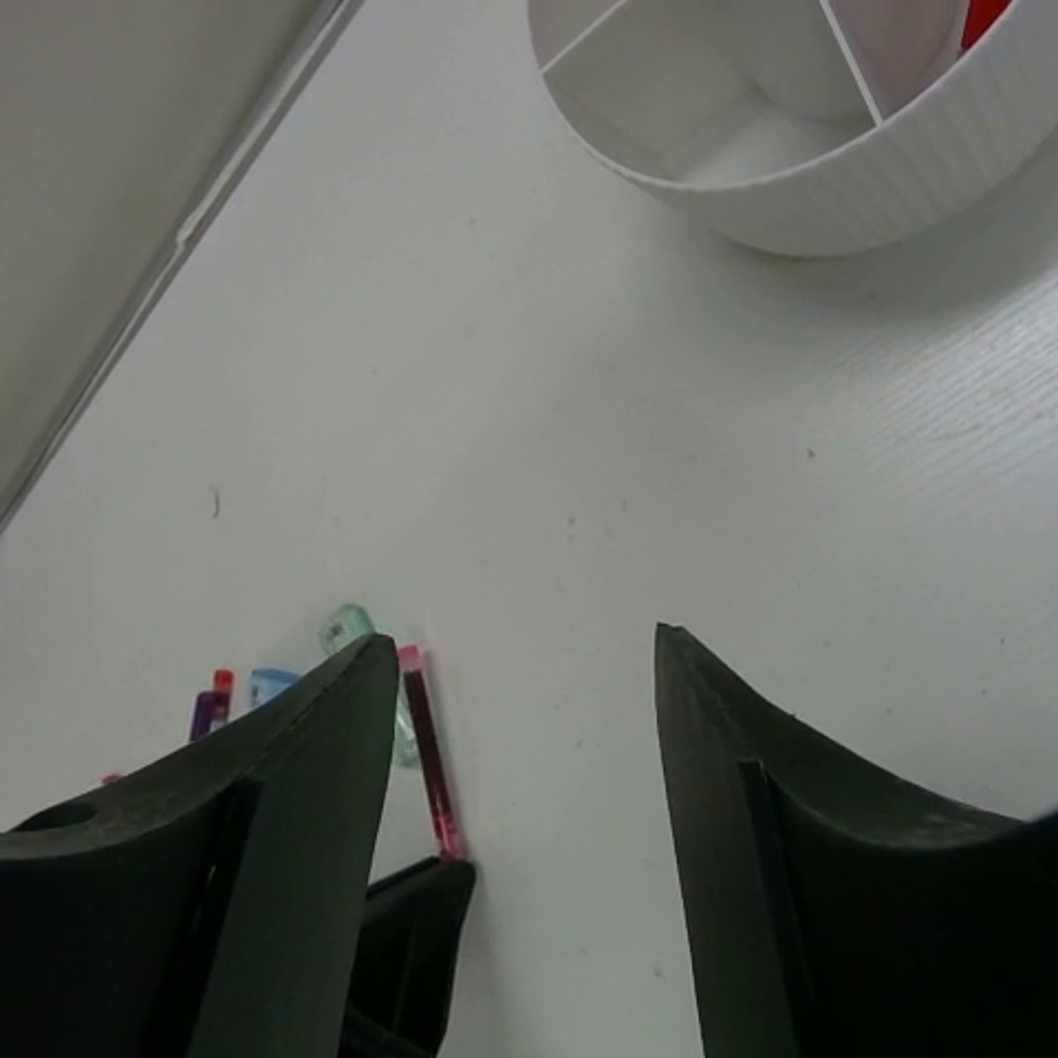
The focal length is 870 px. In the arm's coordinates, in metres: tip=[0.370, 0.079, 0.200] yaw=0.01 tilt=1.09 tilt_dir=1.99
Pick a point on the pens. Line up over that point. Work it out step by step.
Pens: pixel (424, 750)
Where the gripper would land: (866, 623)
Offset right in the picture: about -0.199 m
Offset up in the picture: about -0.058 m
Picture right, in the arm's axes = (cos(yaw), sin(yaw)) = (cos(0.01), sin(0.01)) = (1.000, 0.010)
Picture up, in the arm's axes = (-sin(yaw), cos(yaw)) = (-0.010, 1.000)
Move = offset right * picture right + offset up * picture up = -0.199 * (1.000, 0.010) + (-0.058) * (-0.010, 1.000) = (-0.198, -0.060) m
Target = tip + move = (0.370, 0.079) + (-0.198, -0.060) = (0.172, 0.019) m
Distance to move = sqrt((-0.198)^2 + (-0.060)^2) = 0.207 m
Lined up before the move (within 0.02 m)? 0.207 >= 0.02, so no
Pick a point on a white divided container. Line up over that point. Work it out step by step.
White divided container: pixel (838, 155)
Where the gripper would land: (866, 623)
Offset right in the picture: about 0.032 m (as if seen from straight overhead; perspective puts the point's pixel left of the landing spot)
Offset up in the picture: about 0.108 m
Picture right, in the arm's axes = (cos(yaw), sin(yaw)) = (cos(0.01), sin(0.01)) = (1.000, 0.010)
Picture up, in the arm's axes = (-sin(yaw), cos(yaw)) = (-0.010, 1.000)
Move = offset right * picture right + offset up * picture up = 0.032 * (1.000, 0.010) + 0.108 * (-0.010, 1.000) = (0.031, 0.108) m
Target = tip + move = (0.370, 0.079) + (0.031, 0.108) = (0.401, 0.187) m
Distance to move = sqrt(0.031^2 + 0.108^2) = 0.112 m
Lined up before the move (within 0.02 m)? 0.112 >= 0.02, so no
